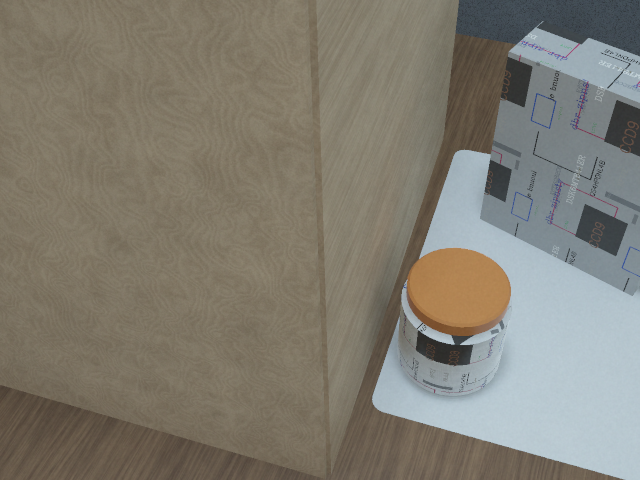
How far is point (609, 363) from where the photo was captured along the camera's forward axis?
690 mm

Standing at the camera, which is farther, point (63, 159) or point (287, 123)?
point (63, 159)

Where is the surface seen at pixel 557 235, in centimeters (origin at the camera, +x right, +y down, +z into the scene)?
(22.4, -0.4, 75.5)

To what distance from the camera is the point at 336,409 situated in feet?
1.924

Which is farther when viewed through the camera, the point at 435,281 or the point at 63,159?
the point at 435,281

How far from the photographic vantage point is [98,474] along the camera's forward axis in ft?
2.075

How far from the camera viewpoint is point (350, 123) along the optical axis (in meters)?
0.433

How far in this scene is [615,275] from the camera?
29.02 inches

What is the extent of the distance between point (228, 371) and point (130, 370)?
0.296 ft

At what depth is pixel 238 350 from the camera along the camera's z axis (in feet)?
1.734

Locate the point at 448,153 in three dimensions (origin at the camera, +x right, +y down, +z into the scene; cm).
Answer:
(14.2, -9.5, 88.2)

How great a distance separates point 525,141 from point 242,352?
33.8 centimetres

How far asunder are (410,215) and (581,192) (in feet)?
0.512

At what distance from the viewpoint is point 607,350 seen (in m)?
0.700

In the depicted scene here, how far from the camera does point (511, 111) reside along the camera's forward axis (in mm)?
702

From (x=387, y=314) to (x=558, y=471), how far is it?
0.200 m

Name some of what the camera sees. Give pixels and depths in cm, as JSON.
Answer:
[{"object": "jar", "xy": [453, 321], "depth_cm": 60.3}]

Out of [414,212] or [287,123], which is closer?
[287,123]
